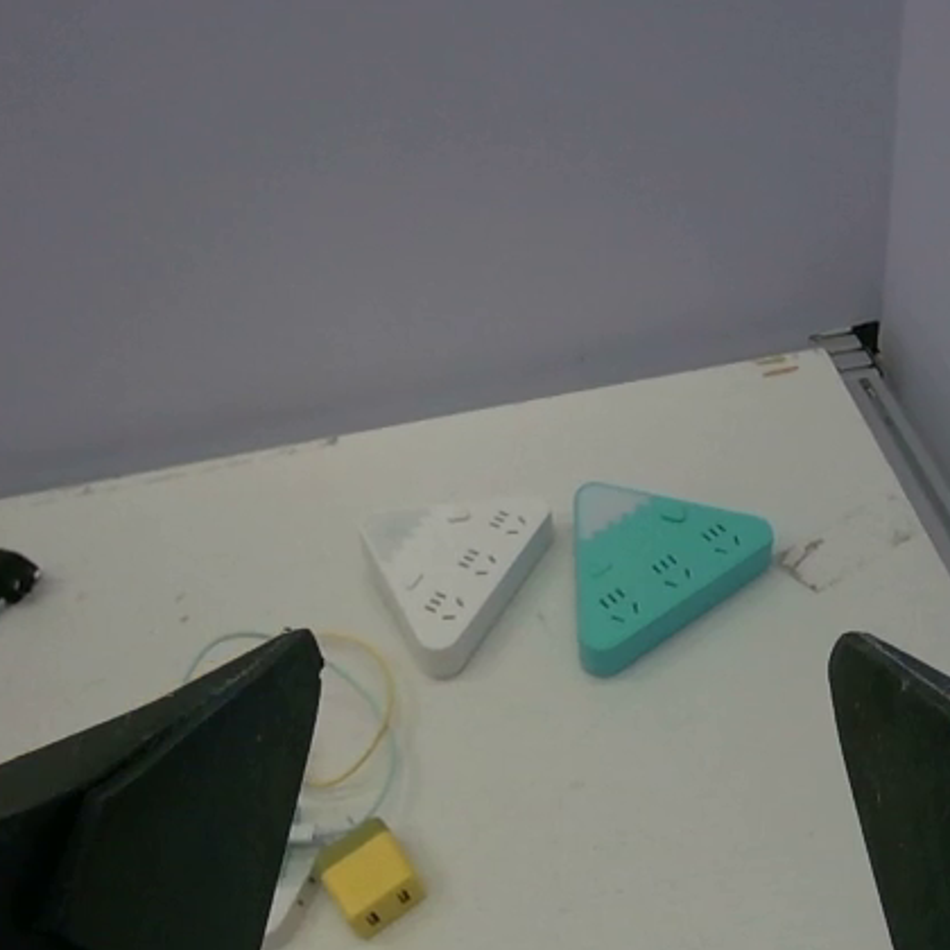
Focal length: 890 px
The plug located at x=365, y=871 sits 44.9 cm from the camera.
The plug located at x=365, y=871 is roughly 4.0 cm across.
